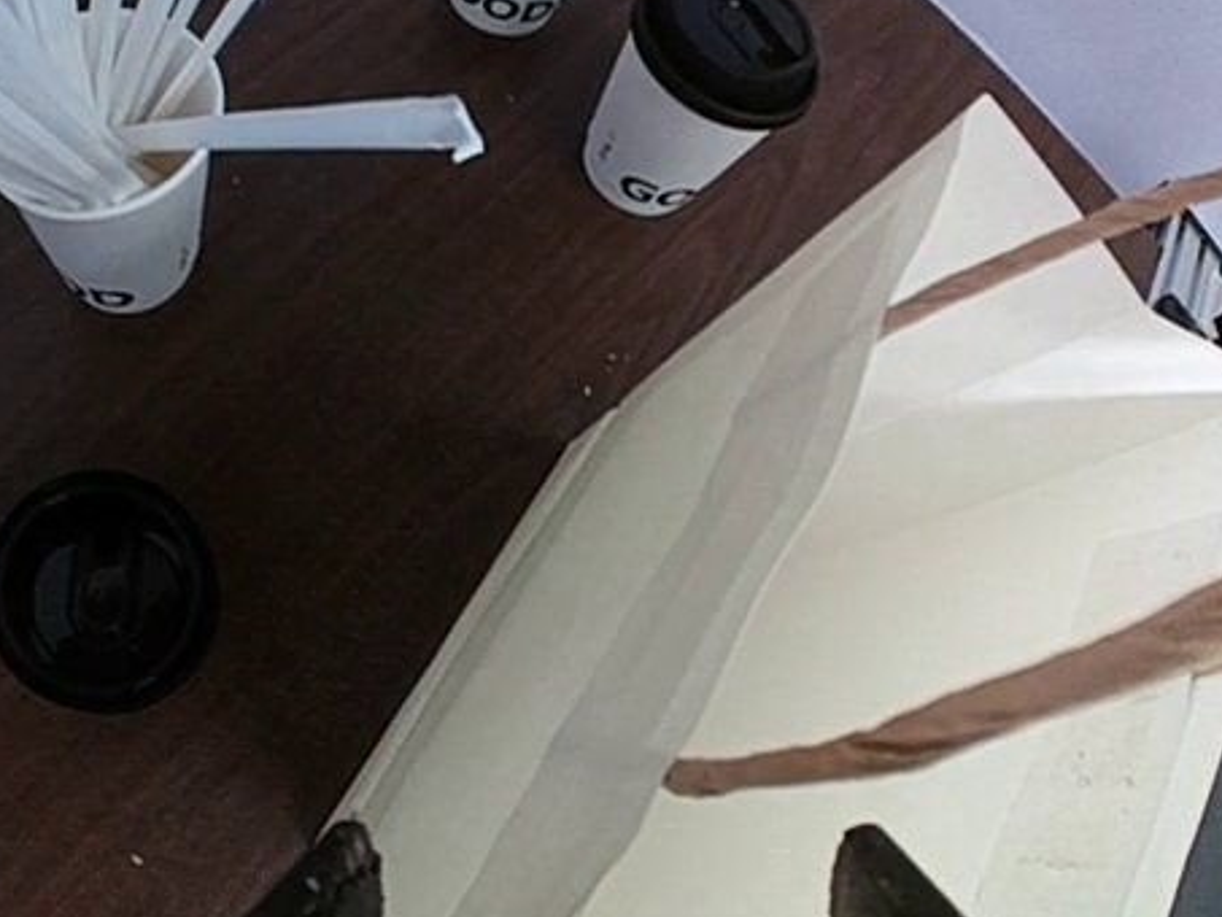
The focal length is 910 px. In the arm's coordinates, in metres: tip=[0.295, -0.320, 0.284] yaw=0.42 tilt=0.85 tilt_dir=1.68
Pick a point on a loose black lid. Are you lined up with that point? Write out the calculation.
Loose black lid: at (103, 592)
Going straight down, the gripper lands at: (380, 773)
Gap right in the image ~ -0.113 m
Gap up in the image ~ 0.059 m
Image right, in the arm's axes = (cos(yaw), sin(yaw)) = (cos(0.42), sin(0.42)) = (0.913, 0.408)
Image up, in the arm's axes = (-sin(yaw), cos(yaw)) = (-0.408, 0.913)
Move = gap right * image right + gap up * image up = -0.113 * (0.913, 0.408) + 0.059 * (-0.408, 0.913) = (-0.127, 0.008) m
Goal = tip + move = (0.295, -0.320) + (-0.127, 0.008) = (0.168, -0.312) m
Length of the move = sqrt((-0.127)**2 + 0.008**2) = 0.127 m
Lined up (within 0.02 m)? 0.127 >= 0.02, so no
